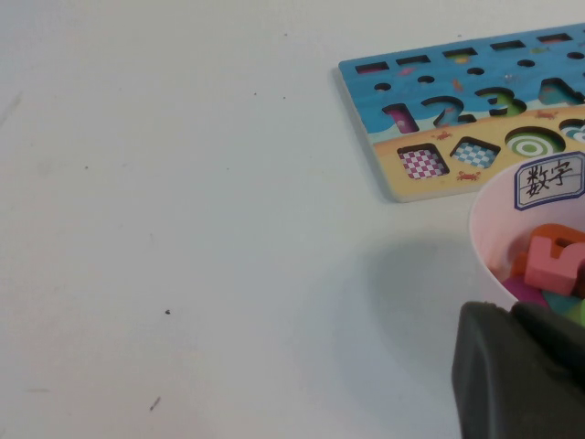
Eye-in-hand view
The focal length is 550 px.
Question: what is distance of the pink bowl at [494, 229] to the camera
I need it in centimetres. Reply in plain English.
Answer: Maybe 28.9 cm.

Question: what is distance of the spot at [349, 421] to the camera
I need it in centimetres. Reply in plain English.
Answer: Maybe 25.4 cm.

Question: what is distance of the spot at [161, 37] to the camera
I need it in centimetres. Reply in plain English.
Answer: Maybe 55.3 cm.

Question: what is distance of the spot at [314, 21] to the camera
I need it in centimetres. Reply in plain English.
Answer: Maybe 56.3 cm.

